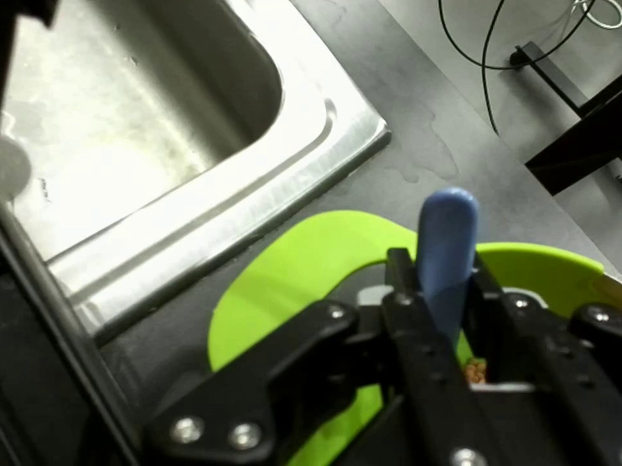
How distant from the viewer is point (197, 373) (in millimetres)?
227

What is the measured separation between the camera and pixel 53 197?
1.218ft

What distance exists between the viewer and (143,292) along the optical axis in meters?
0.230

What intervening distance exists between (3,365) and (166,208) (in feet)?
0.309

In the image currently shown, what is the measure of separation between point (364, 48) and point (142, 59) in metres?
0.199

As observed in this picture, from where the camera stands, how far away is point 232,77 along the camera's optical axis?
1.144 ft

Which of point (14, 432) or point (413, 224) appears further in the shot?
point (413, 224)

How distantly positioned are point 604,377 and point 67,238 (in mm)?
362

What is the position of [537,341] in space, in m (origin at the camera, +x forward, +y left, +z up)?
(0.098, -0.048, -0.023)

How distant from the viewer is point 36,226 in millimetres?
362

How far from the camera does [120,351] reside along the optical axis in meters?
0.225

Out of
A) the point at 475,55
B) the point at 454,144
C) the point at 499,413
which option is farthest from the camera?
the point at 475,55

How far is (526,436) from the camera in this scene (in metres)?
0.081

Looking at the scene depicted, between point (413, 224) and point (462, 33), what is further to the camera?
point (462, 33)

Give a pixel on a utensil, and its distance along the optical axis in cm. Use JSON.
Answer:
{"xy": [447, 258], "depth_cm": 14.5}

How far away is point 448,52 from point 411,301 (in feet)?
5.136

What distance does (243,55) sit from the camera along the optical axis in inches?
12.33

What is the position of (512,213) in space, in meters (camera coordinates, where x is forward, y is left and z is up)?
(0.286, -0.126, 0.012)
